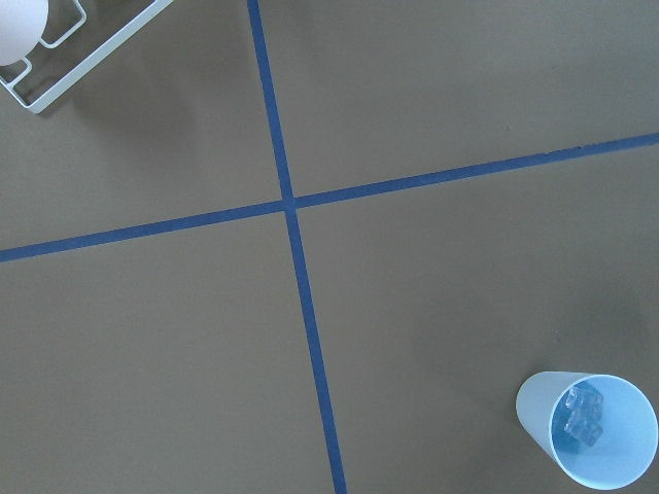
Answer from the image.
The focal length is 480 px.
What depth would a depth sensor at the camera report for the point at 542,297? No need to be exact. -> roughly 0.42 m
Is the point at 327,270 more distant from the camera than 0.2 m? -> yes
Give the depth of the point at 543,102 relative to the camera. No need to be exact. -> roughly 0.43 m
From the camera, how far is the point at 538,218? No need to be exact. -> roughly 0.42 m
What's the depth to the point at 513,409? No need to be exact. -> roughly 0.41 m
